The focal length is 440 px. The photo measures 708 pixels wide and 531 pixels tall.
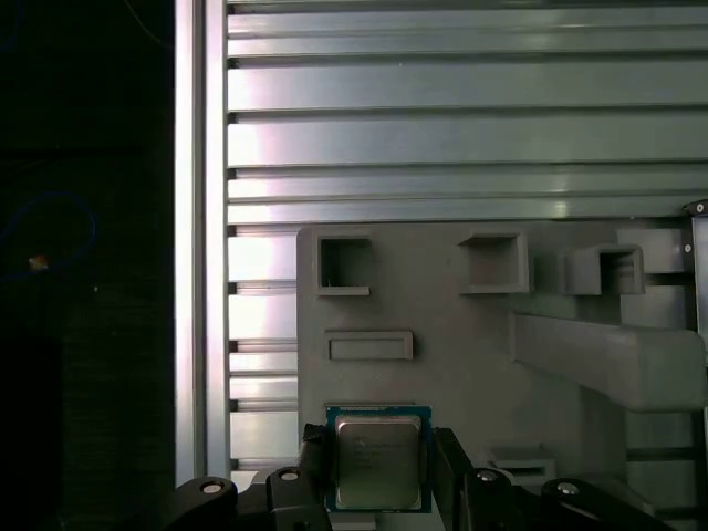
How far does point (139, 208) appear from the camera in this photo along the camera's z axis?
1169 mm

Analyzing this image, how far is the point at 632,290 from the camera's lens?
0.26 metres

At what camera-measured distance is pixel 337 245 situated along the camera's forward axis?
0.29m

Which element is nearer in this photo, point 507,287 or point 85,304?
point 507,287

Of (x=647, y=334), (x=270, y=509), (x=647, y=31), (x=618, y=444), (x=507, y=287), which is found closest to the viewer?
(x=270, y=509)

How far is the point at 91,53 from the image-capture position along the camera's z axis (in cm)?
118.6

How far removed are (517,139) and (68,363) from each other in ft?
4.12

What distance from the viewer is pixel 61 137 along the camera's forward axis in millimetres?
1176

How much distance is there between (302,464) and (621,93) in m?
0.33

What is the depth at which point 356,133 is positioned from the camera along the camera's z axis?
30.6cm

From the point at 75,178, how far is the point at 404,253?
120.5 cm

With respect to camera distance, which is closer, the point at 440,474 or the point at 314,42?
the point at 440,474

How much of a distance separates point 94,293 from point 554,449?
1.20 m

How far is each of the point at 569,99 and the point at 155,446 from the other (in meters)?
1.21

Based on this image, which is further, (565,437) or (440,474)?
(565,437)

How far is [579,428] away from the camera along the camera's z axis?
28.9cm

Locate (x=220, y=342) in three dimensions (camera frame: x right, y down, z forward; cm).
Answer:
(-9.1, 4.9, 29.9)

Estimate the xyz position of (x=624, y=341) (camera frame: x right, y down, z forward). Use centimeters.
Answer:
(9.8, 2.6, 15.8)

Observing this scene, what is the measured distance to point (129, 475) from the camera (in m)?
1.13

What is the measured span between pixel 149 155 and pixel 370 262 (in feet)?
3.57

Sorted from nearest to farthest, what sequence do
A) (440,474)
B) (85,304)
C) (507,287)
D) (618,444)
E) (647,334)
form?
(440,474)
(647,334)
(507,287)
(618,444)
(85,304)

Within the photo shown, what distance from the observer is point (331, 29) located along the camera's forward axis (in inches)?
12.19

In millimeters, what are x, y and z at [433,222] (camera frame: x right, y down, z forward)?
(55, -33, 304)
